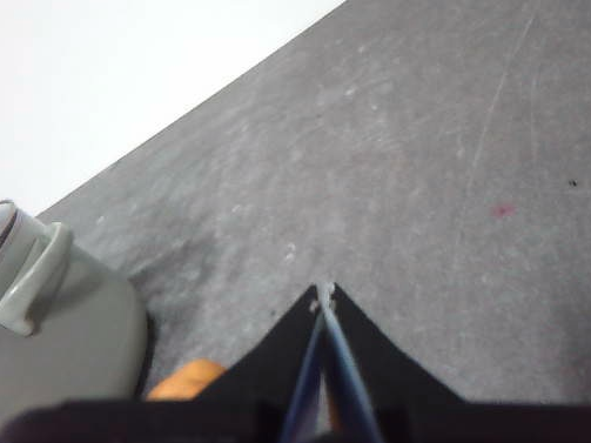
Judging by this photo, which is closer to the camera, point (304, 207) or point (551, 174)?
point (551, 174)

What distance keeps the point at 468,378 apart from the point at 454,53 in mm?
291

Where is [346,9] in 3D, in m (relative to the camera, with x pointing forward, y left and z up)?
(0.695, -0.067, 0.283)

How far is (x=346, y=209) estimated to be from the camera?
1.237 ft

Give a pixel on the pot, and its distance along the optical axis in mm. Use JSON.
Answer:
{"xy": [34, 339], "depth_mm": 319}

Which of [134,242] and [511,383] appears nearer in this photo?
[511,383]

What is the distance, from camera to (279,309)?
1.151 ft

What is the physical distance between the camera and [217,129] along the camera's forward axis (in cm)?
68.9

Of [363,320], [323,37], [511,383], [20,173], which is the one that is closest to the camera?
[363,320]

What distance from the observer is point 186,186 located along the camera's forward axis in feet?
2.036

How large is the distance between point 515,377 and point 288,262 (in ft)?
0.631

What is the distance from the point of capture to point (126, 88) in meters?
0.834

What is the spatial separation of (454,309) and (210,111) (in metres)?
0.582

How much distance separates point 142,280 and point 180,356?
0.496 ft

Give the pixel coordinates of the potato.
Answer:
[186,381]

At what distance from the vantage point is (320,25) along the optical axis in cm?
71.9

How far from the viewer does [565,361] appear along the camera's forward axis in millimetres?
208

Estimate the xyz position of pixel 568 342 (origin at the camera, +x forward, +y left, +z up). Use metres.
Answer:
(0.212, -0.110, -0.049)

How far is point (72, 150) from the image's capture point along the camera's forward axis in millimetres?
918
